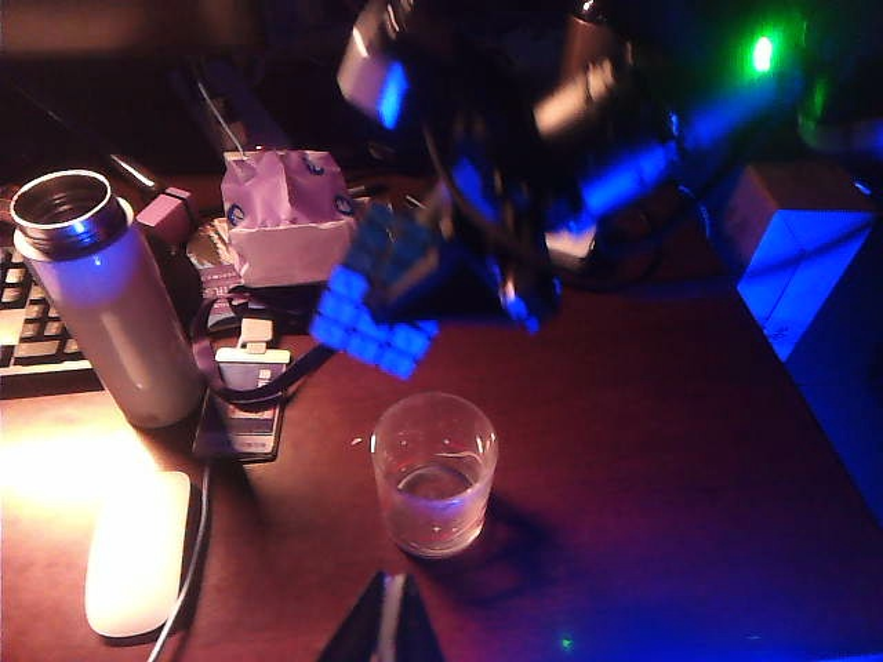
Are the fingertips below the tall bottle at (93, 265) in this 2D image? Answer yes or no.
yes
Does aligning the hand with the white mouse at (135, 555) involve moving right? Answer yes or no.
no
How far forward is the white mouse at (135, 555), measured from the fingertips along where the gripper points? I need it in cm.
22.6
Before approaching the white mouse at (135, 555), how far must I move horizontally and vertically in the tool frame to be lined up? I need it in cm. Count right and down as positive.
(-20.2, 25.1)
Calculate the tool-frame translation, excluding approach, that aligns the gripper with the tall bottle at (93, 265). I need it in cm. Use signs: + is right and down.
(-20.5, 6.5)
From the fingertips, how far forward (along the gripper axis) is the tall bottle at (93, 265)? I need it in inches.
10.9
